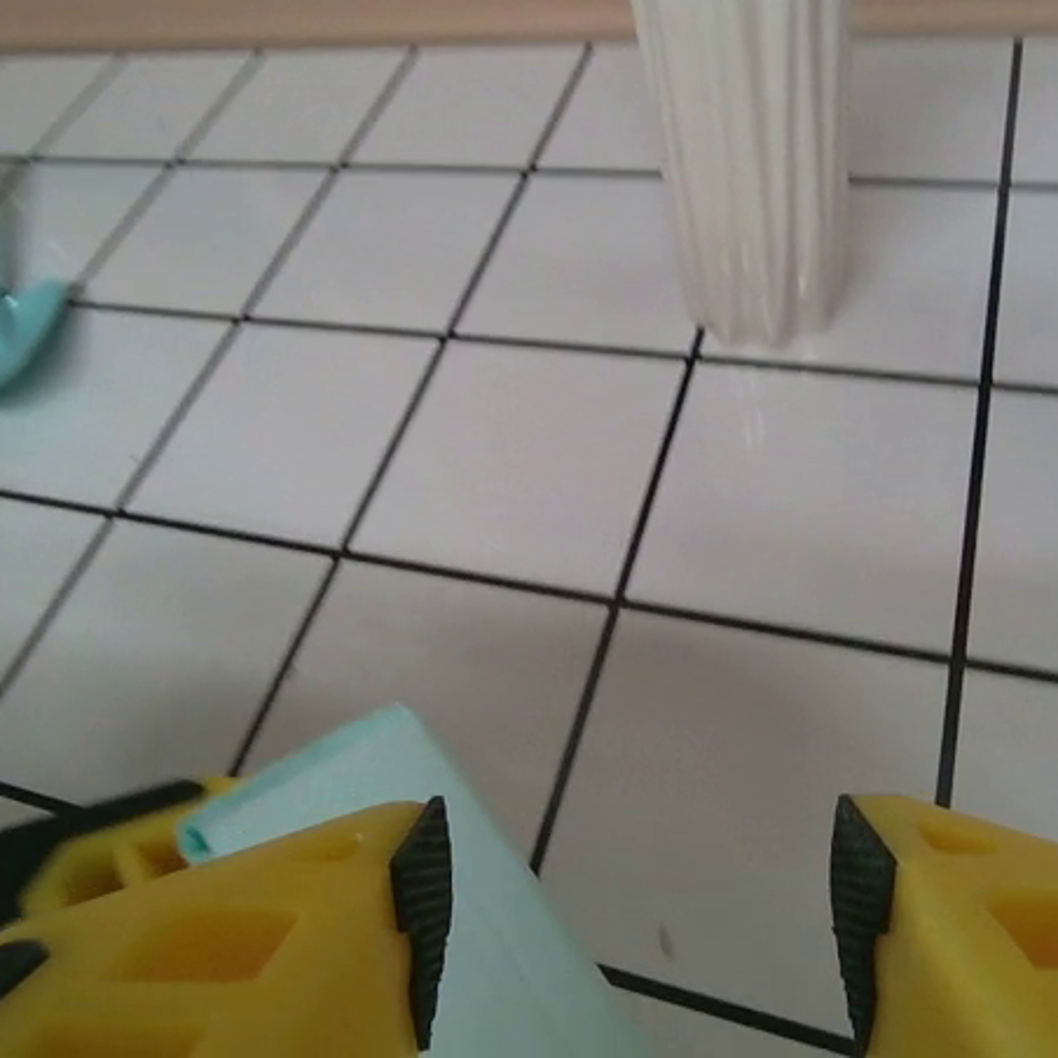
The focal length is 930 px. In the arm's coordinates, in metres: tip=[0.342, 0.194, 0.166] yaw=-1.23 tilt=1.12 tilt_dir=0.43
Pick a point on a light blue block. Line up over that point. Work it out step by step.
Light blue block: at (523, 993)
Going straight down, the gripper lands at: (758, 1043)
Gap right in the image ~ -0.027 m
Gap up in the image ~ -0.004 m
Image right, in the arm's axes = (cos(yaw), sin(yaw)) = (cos(-1.23), sin(-1.23)) = (0.334, -0.942)
Image up, in the arm's axes = (-sin(yaw), cos(yaw)) = (0.942, 0.334)
Move = gap right * image right + gap up * image up = -0.027 * (0.334, -0.942) + (-0.004) * (0.942, 0.334) = (-0.013, 0.024) m
Target = tip + move = (0.342, 0.194) + (-0.013, 0.024) = (0.329, 0.218) m
Distance to move = sqrt((-0.013)**2 + 0.024**2) = 0.027 m
Lined up already (within 0.02 m)? 0.027 >= 0.02, so no
